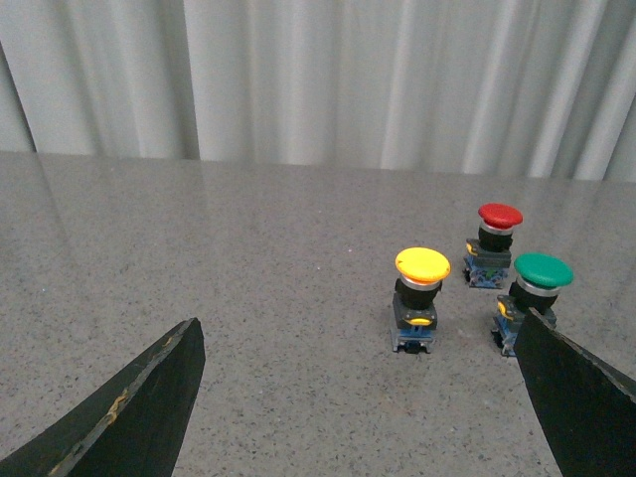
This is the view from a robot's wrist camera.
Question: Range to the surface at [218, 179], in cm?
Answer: 62.8 centimeters.

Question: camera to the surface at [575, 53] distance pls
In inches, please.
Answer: 23.0 inches.

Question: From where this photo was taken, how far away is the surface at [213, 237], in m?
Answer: 0.462 meters.

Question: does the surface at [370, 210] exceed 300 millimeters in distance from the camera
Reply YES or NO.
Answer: YES.

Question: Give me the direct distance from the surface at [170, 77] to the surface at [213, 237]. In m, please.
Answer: 0.353 meters.

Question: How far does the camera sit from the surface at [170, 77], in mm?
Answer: 654 millimeters.

